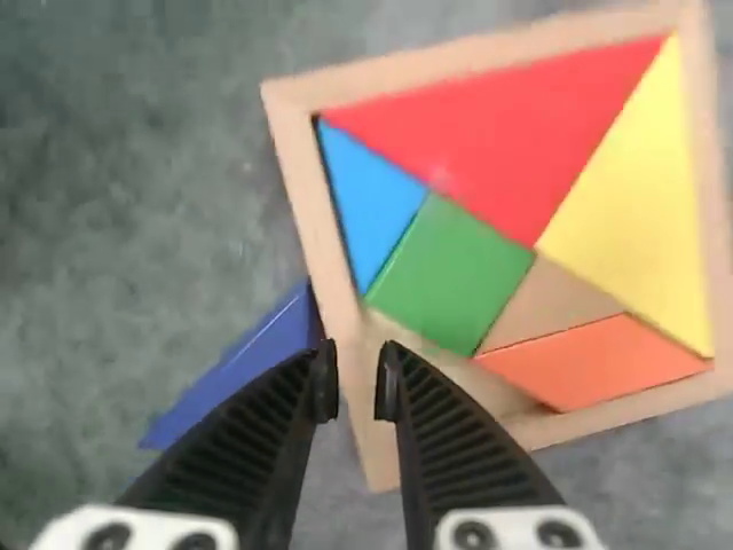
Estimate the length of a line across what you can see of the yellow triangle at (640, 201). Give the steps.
Real size: about 4.0 cm
Endpoints: (557, 210), (695, 196)
Size in the image = sqrt((695 - 557)^2 + (210 - 196)^2) = 139 px
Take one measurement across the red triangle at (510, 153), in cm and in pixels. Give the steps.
Real size: about 4.7 cm
Endpoints: (492, 72), (531, 245)
Size in the image = sqrt((531 - 492)^2 + (245 - 72)^2) = 177 px
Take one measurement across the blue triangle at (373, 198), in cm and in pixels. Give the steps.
Real size: about 2.4 cm
Endpoints: (337, 208), (422, 186)
Size in the image = sqrt((422 - 337)^2 + (208 - 186)^2) = 88 px
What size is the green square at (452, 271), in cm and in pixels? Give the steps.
Real size: about 3.5 cm
Endpoints: (416, 331), (483, 223)
Size in the image = sqrt((483 - 416)^2 + (331 - 223)^2) = 127 px
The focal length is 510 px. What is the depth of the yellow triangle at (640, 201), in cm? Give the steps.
Depth = focal length * real size / size in the image = 510 * 4.0 / 139 = 14.7 cm
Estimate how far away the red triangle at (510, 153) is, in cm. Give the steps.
Depth = focal length * real size / size in the image = 510 * 4.7 / 177 = 13.5 cm
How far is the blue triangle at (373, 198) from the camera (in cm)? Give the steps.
Depth = focal length * real size / size in the image = 510 * 2.4 / 88 = 13.9 cm
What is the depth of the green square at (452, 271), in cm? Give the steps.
Depth = focal length * real size / size in the image = 510 * 3.5 / 127 = 14.1 cm
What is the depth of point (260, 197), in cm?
14.1
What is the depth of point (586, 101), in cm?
13.8
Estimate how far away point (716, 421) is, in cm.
17.0
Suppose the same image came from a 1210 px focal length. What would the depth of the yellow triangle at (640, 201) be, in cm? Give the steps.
Depth = focal length * real size / size in the image = 1210 * 4.0 / 139 = 34.8 cm
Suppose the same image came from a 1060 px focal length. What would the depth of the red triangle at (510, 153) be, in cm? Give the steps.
Depth = focal length * real size / size in the image = 1060 * 4.7 / 177 = 28.1 cm
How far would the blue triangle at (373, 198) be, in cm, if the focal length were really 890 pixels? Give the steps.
Depth = focal length * real size / size in the image = 890 * 2.4 / 88 = 24.3 cm
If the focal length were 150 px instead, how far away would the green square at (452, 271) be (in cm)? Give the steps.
Depth = focal length * real size / size in the image = 150 * 3.5 / 127 = 4.1 cm
